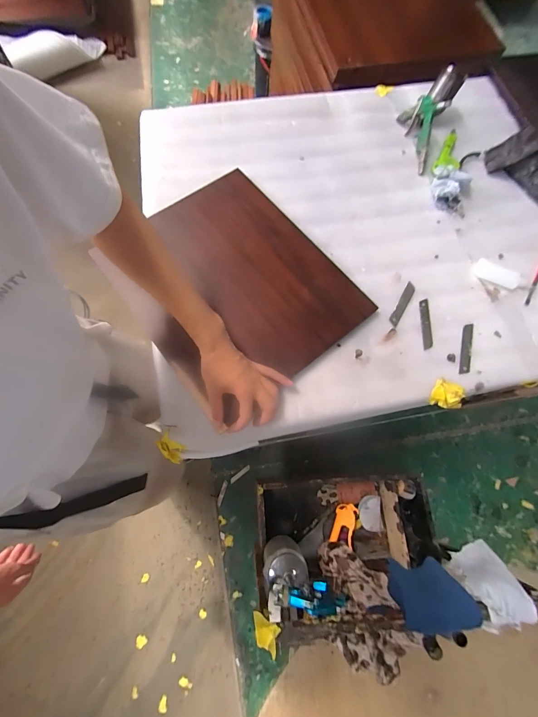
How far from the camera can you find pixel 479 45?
3.430 feet

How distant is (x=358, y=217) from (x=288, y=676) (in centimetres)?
167.3

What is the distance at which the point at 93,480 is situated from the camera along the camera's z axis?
47.8 centimetres

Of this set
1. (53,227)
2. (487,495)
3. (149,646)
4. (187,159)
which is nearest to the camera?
(53,227)

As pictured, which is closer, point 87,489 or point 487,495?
point 87,489

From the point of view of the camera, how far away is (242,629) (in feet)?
4.07

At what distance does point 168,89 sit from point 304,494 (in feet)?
9.00

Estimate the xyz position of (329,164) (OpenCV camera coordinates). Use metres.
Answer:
(0.131, -0.444, 0.671)

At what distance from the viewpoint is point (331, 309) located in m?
0.55

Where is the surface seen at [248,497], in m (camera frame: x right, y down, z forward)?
(-0.101, 0.598, 1.345)

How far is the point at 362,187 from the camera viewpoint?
2.190 feet

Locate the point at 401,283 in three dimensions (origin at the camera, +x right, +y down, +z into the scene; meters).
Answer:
(0.251, -0.149, 0.599)

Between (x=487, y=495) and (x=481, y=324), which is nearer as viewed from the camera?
(x=481, y=324)

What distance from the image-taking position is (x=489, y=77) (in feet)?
2.50

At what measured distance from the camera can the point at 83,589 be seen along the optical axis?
123.4 cm

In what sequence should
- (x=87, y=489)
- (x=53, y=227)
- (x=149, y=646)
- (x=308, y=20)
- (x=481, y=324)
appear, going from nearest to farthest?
1. (x=53, y=227)
2. (x=87, y=489)
3. (x=481, y=324)
4. (x=308, y=20)
5. (x=149, y=646)

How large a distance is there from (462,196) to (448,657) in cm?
170.3

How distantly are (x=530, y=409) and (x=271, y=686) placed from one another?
1.59 m

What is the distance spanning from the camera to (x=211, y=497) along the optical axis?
1.34 m

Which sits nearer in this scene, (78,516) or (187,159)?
(78,516)

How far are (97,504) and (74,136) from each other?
0.54 meters

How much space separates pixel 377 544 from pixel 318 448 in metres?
0.54

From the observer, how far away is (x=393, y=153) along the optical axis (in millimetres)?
694
